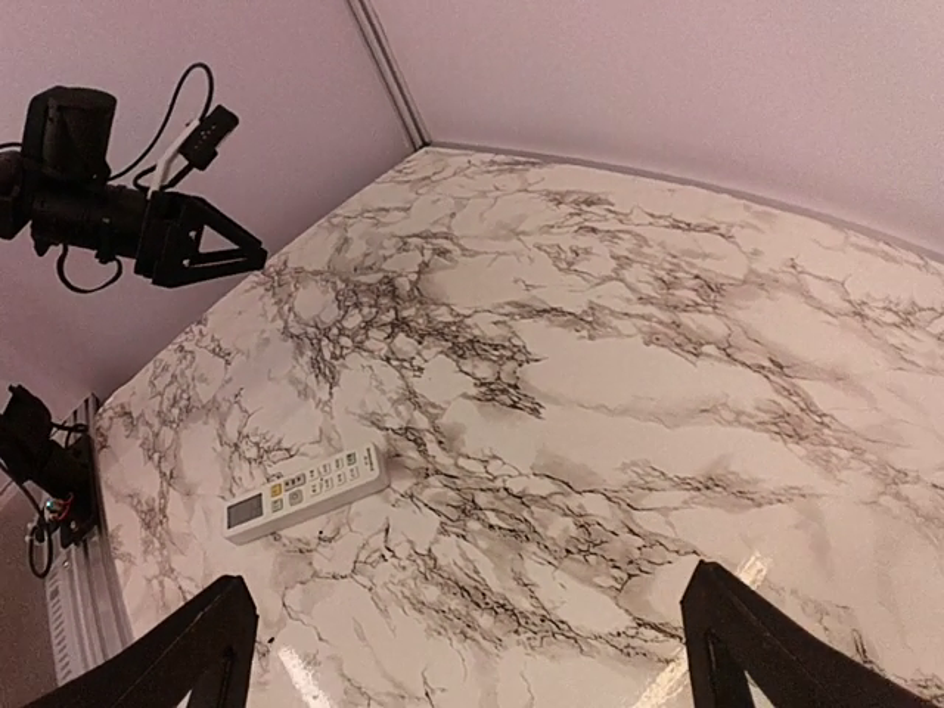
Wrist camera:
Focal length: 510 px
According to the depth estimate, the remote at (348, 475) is 36.1 cm from the camera.
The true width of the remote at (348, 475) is 3.5 cm.
